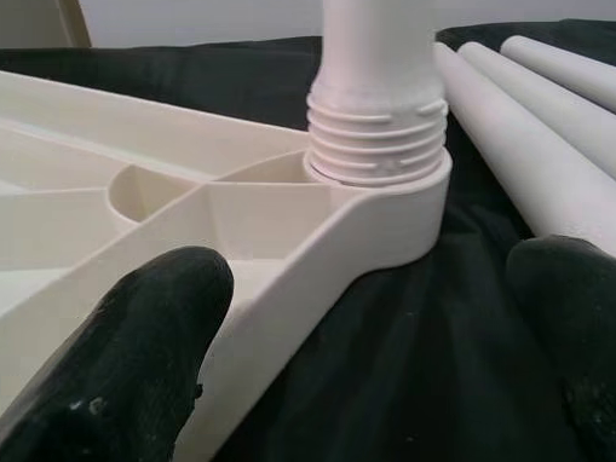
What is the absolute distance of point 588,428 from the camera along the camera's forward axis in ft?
0.24

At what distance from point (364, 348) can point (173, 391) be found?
9.1 cm

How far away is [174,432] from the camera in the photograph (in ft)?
0.24

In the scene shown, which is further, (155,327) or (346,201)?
(346,201)

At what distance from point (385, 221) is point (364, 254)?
0.01 metres

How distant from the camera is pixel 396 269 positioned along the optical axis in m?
0.18

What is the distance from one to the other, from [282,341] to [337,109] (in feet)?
0.24

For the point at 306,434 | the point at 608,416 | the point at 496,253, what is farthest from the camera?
the point at 496,253

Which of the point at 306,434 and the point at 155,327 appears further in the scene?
the point at 306,434

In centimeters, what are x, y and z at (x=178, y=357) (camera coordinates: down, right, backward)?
(1.9, -1.9, -7.4)

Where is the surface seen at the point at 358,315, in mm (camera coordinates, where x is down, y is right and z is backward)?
(27, 17, -161)

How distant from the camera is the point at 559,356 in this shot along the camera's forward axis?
3.16 inches

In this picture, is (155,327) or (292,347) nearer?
(155,327)

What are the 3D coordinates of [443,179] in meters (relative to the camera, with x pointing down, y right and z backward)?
(-0.018, 0.048, -0.171)

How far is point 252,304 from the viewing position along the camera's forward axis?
12.6cm

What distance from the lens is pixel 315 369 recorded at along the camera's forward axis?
0.495 feet

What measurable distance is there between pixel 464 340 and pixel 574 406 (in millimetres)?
76

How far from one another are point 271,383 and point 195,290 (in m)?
0.07

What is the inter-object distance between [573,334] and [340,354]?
0.09 m

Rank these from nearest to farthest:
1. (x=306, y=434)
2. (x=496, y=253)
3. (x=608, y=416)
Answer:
(x=608, y=416) → (x=306, y=434) → (x=496, y=253)

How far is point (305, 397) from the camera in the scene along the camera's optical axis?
144 mm

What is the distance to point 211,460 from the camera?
12.5 cm

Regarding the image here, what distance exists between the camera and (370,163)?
0.16 m
